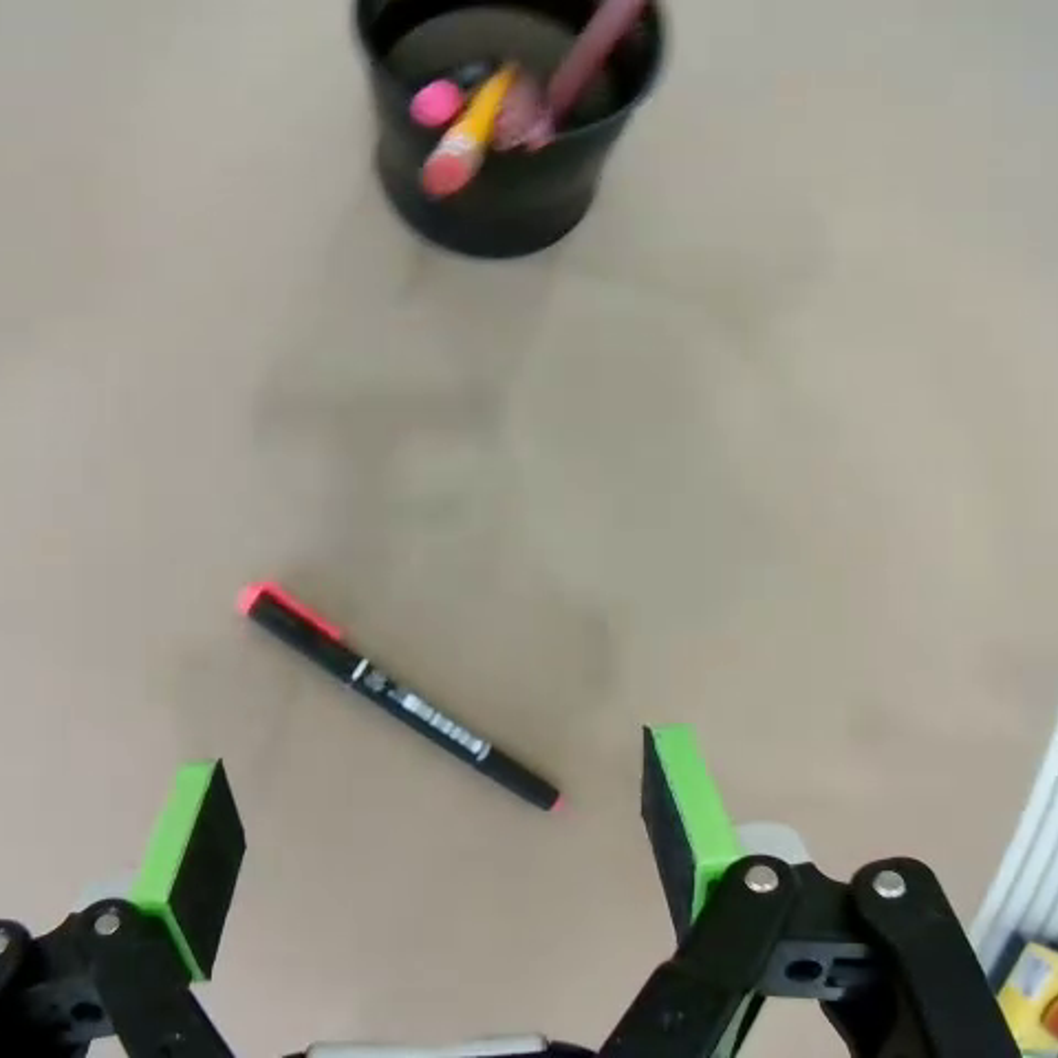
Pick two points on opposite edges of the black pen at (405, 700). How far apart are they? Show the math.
Real size ≈ 13.7 cm
Opposite edges: (243, 589), (559, 807)
Size in pixels = √((559 - 243)² + (807 - 589)²) = 384 px
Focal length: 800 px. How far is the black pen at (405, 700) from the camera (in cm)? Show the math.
Depth = focal length × real size / size in pixels = 800 × 13.7 / 384 = 28.5 cm
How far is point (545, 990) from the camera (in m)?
0.29
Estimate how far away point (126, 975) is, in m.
0.09
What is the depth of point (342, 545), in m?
0.28
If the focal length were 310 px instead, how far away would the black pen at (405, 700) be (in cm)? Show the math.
Depth = focal length × real size / size in pixels = 310 × 13.7 / 384 = 11.1 cm
